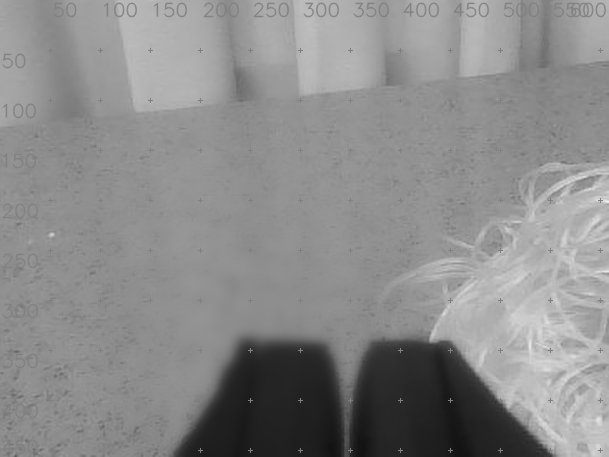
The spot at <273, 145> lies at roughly 56.9 cm from the camera.
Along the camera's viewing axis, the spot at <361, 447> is 9.3 cm out.
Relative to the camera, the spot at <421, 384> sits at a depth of 10.2 cm.
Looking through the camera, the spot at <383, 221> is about 46.9 cm away.
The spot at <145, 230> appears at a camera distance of 48.7 cm.
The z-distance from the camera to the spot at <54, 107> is 66.6 cm.
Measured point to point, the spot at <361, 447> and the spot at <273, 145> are 48.4 cm apart.
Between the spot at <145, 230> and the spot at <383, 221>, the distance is 14.0 cm.
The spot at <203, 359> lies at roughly 38.1 cm from the camera.
